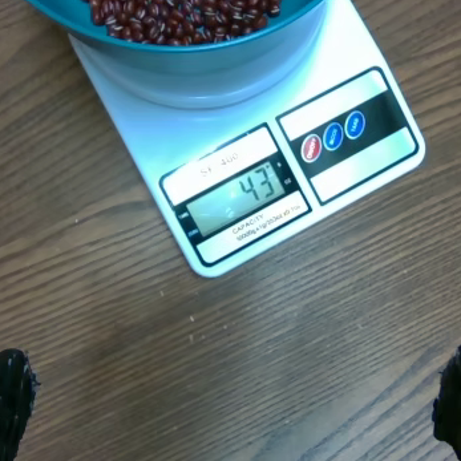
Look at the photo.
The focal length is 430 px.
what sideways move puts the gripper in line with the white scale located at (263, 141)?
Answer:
right: 0.5 in
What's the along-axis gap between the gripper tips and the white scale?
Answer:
about 6.4 in
